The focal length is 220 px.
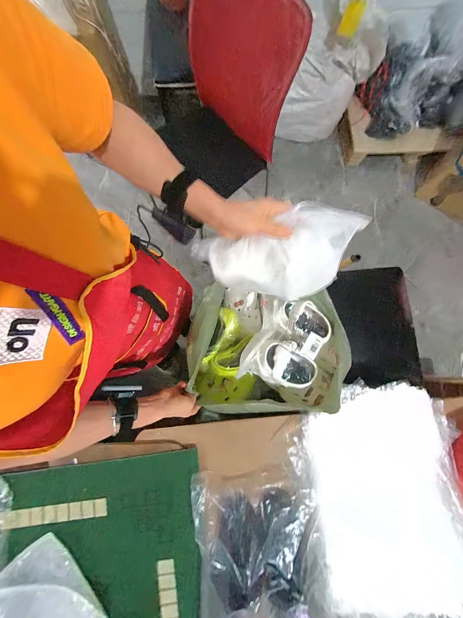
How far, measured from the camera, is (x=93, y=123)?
217mm

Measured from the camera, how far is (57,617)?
525 mm

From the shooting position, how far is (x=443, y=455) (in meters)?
0.521

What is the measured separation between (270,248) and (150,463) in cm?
61.3

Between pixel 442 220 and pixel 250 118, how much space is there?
1.340 m

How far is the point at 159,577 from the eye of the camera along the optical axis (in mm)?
542

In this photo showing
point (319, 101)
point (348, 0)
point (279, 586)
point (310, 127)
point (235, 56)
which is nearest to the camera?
point (279, 586)

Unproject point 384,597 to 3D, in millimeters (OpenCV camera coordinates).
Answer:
(372, 700, 545)

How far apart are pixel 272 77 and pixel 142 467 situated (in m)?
1.300

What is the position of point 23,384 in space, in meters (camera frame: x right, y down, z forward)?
(-0.163, 0.059, 0.176)

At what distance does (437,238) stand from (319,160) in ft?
2.959

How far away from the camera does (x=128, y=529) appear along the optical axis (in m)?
0.554

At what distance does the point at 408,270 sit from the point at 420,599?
1.497m

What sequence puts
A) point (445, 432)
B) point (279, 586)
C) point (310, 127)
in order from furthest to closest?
1. point (310, 127)
2. point (445, 432)
3. point (279, 586)

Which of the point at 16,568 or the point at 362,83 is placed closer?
the point at 16,568

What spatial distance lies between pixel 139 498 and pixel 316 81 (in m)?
1.917

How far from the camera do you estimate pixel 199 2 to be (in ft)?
2.371

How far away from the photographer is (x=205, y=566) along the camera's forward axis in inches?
19.66

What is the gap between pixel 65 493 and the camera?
56.8 centimetres

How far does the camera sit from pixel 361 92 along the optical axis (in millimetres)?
1351

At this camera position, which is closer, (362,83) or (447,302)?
(362,83)

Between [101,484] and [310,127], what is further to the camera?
[310,127]

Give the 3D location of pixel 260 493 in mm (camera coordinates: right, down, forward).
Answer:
(68, 443, 537)
